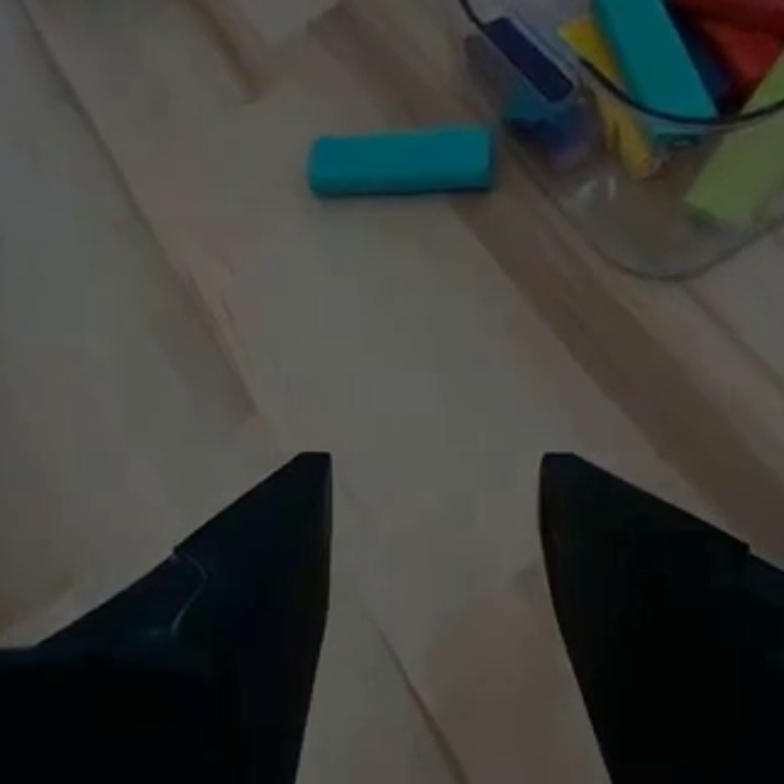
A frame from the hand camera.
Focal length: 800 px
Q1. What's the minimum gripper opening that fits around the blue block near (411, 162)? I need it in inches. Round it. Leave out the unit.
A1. 1

